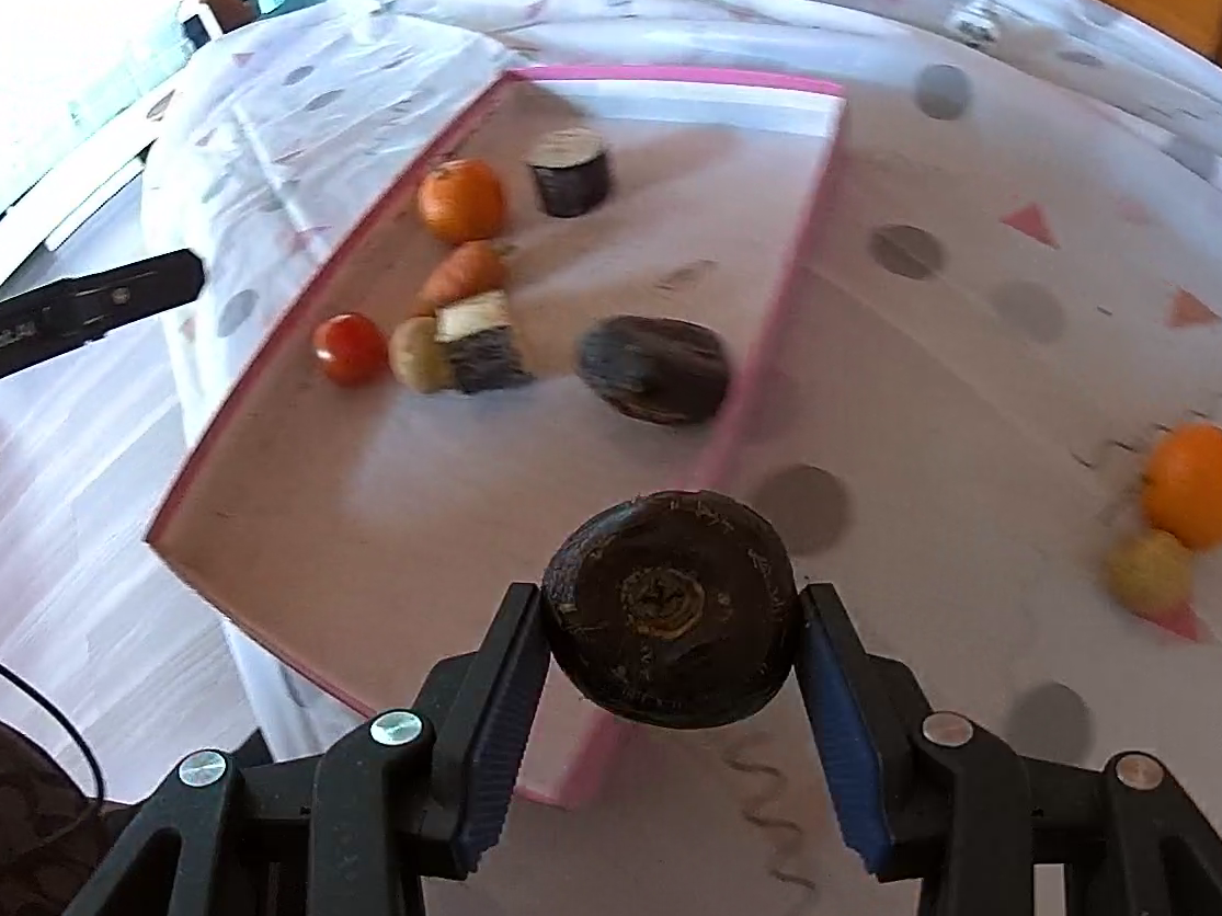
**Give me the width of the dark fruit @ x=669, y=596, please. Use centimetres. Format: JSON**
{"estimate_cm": 4.2}

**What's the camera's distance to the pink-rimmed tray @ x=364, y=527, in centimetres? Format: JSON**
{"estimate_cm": 21.9}

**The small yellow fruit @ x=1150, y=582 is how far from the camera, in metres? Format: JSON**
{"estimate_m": 0.159}

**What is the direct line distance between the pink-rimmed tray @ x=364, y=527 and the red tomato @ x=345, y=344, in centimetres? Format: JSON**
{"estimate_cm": 7.2}

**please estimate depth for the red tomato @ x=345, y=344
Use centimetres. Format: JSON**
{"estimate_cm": 24.0}

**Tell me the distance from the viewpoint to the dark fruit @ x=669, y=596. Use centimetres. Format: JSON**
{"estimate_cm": 10.8}

